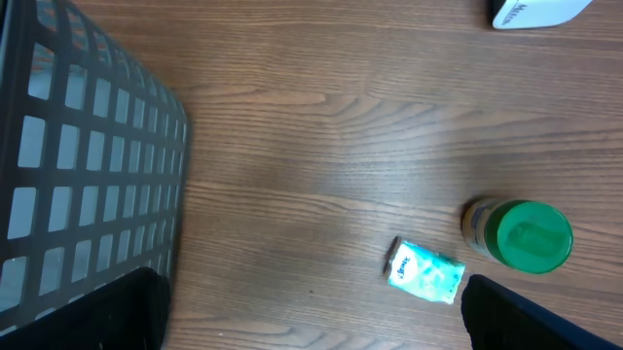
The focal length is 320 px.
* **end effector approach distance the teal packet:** 191 millimeters
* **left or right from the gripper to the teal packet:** right
